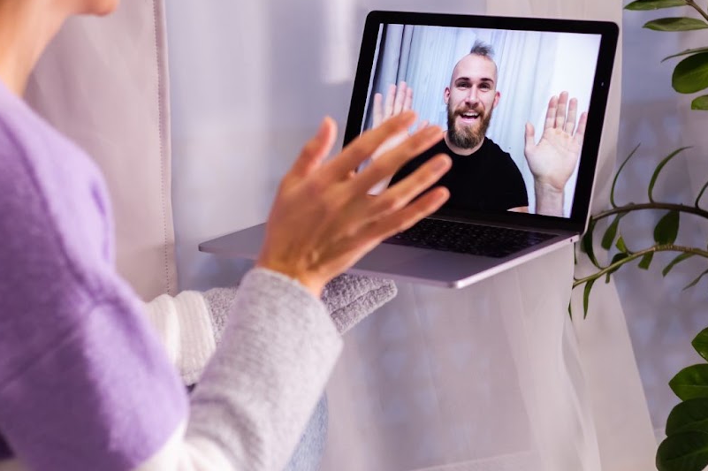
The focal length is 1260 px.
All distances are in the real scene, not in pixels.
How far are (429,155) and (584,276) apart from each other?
1.10ft

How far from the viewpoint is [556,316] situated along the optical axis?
1402mm

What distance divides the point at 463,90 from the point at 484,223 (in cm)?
13

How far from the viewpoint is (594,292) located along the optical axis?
4.83 feet

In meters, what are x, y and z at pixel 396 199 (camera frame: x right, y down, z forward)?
(0.03, -0.02, 0.85)

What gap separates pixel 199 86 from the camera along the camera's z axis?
130 centimetres

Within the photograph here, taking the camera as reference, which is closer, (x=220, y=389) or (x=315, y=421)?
(x=220, y=389)

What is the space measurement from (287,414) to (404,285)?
0.60 meters

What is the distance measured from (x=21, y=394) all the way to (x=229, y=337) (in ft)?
0.54

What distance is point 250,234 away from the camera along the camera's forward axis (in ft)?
4.16

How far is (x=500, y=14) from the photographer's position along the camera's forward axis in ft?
4.44

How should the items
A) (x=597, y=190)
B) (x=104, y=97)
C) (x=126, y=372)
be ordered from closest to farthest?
1. (x=126, y=372)
2. (x=104, y=97)
3. (x=597, y=190)

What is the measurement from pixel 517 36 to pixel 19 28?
0.58m

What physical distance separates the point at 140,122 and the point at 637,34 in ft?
2.17

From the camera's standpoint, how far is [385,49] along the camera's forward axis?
132 cm

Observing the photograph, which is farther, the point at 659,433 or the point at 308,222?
the point at 659,433

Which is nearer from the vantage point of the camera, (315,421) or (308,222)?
(308,222)

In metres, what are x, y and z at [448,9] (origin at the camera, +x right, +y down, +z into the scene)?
(0.11, -0.25, 1.40)

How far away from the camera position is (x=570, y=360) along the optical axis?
1.43 meters

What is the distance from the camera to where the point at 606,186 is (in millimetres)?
1474

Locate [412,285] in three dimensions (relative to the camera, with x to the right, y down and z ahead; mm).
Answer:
(64, 55, 1405)

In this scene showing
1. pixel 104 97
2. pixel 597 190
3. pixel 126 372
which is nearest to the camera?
pixel 126 372

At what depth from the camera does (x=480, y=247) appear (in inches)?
46.1
